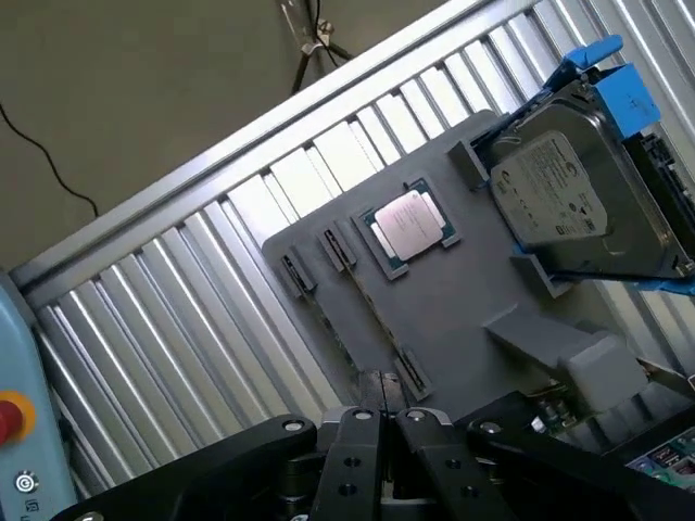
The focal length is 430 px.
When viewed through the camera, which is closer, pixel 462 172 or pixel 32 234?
pixel 462 172

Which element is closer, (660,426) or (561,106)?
(561,106)

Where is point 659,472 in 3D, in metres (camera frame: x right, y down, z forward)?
(0.223, 0.148, 0.302)

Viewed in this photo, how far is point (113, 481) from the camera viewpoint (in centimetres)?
34.7

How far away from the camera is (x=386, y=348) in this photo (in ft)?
1.086

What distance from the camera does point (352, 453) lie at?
0.089m

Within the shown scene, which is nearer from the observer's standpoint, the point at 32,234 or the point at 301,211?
the point at 301,211

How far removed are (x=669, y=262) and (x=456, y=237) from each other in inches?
5.69

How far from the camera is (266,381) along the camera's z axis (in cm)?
34.2

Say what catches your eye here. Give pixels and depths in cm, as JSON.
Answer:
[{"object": "tray", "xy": [456, 315], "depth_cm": 33.0}, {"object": "CPU chip", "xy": [409, 226], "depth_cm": 31.4}]

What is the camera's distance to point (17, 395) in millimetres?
297

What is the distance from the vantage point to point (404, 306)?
33.1 centimetres

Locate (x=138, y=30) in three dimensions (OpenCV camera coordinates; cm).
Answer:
(-61.9, -69.8, 125.6)

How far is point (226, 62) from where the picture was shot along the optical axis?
4.075ft

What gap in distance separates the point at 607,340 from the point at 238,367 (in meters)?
0.259

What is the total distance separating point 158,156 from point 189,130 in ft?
0.396

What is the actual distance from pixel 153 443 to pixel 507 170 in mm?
340

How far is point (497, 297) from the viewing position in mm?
329
